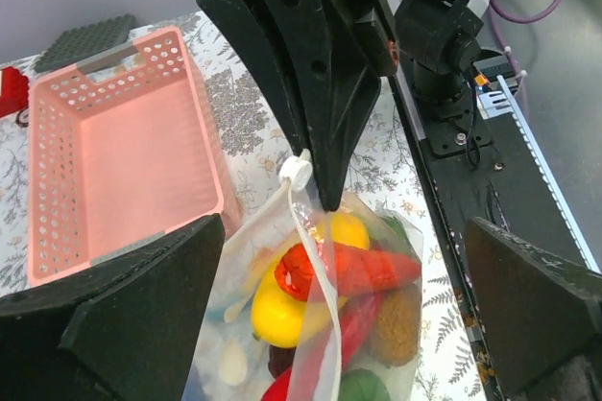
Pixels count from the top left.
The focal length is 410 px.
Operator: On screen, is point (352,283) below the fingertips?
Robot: Yes.
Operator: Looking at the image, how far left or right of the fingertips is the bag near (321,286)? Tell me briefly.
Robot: Close to 1.0 cm to the left.
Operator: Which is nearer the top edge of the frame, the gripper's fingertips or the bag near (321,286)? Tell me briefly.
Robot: The gripper's fingertips are closer to the top edge than the bag near (321,286).
